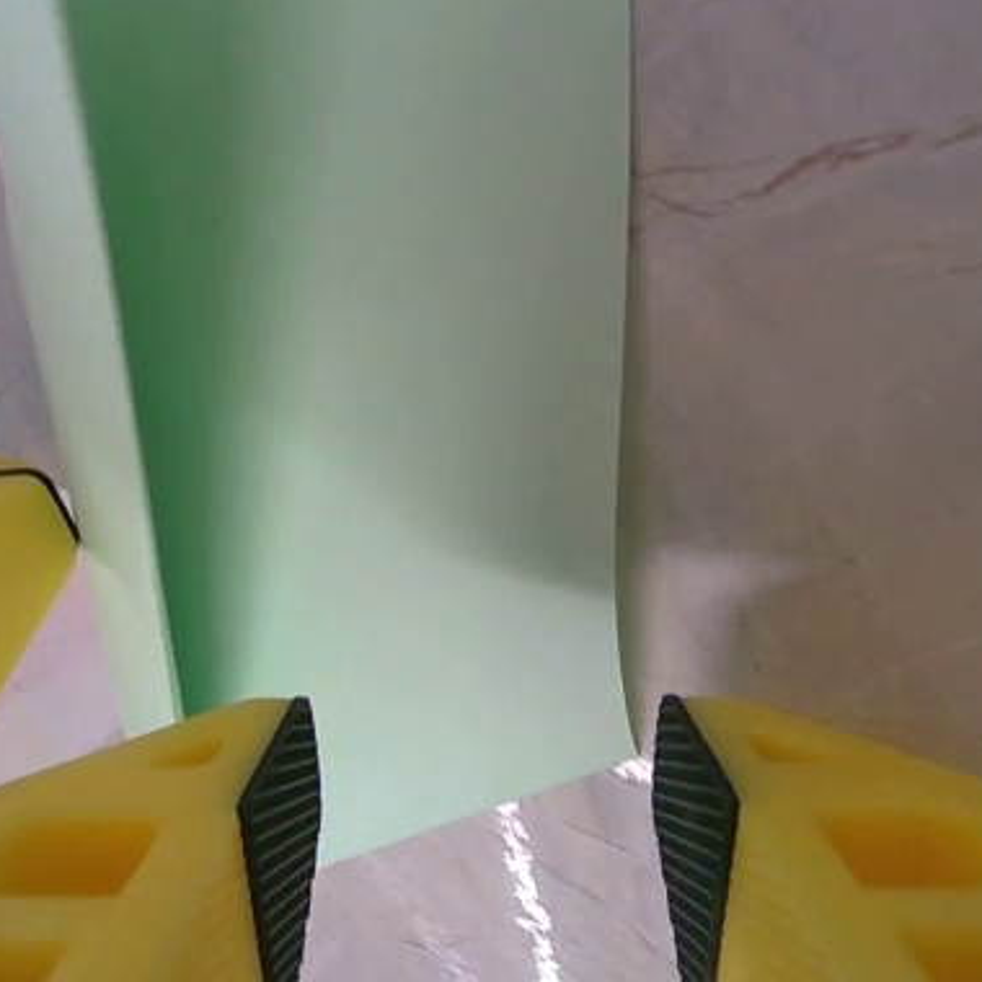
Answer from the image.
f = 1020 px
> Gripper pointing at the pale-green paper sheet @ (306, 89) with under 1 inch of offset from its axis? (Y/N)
N.
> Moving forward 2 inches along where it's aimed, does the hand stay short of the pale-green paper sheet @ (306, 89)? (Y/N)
N.
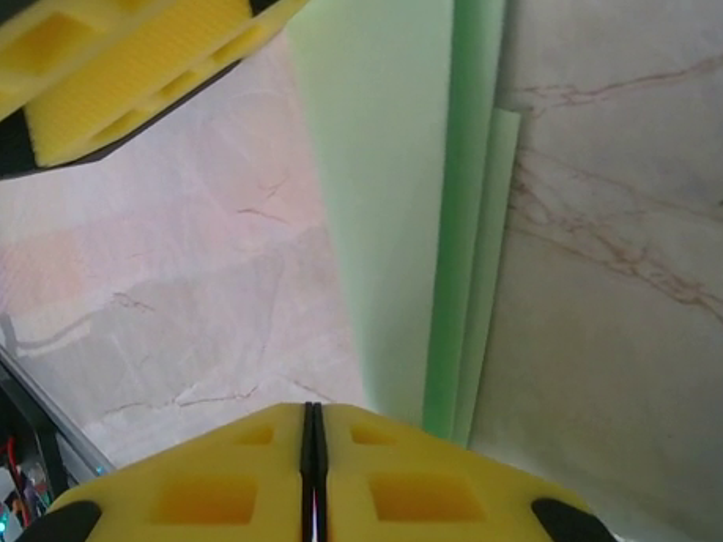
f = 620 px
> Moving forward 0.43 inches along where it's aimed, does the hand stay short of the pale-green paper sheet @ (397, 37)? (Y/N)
Y.
